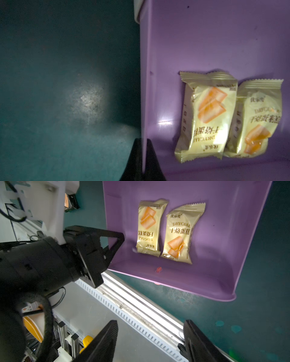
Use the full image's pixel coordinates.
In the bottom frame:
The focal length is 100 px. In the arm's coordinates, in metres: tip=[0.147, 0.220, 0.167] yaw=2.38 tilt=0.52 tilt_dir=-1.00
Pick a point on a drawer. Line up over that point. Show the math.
Drawer: pixel (219, 235)
Where the gripper would land: (182, 272)
Error right in the image ≈ 0.051 m
Error up in the image ≈ 0.074 m
Image right, in the arm's axes = (cos(yaw), sin(yaw)) = (cos(2.38), sin(2.38)) = (-0.724, 0.690)
Image up, in the arm's axes = (-sin(yaw), cos(yaw)) = (-0.690, -0.724)
Move = error right × image right + error up × image up = 0.051 × (-0.724, 0.690) + 0.074 × (-0.690, -0.724) = (-0.088, -0.018) m
New position = tip + move = (0.147, 0.220) + (-0.088, -0.018) = (0.059, 0.202) m
Distance to move = √((-0.088)² + (-0.018)²) = 0.090 m
Lined up to begin with (within 0.02 m)? 0.090 ≥ 0.02, so no
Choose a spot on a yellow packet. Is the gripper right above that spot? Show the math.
Yellow packet: pixel (148, 228)
Where the gripper would land: (182, 272)
Error right in the image ≈ -0.078 m
Error up in the image ≈ 0.085 m
Image right, in the arm's axes = (cos(yaw), sin(yaw)) = (cos(2.38), sin(2.38)) = (-0.724, 0.690)
Image up, in the arm's axes = (-sin(yaw), cos(yaw)) = (-0.690, -0.724)
Move = error right × image right + error up × image up = -0.078 × (-0.724, 0.690) + 0.085 × (-0.690, -0.724) = (-0.002, -0.115) m
New position = tip + move = (0.147, 0.220) + (-0.002, -0.115) = (0.145, 0.105) m
Distance to move = √((-0.002)² + (-0.115)²) = 0.115 m
Lined up (within 0.02 m)? 0.115 ≥ 0.02, so no
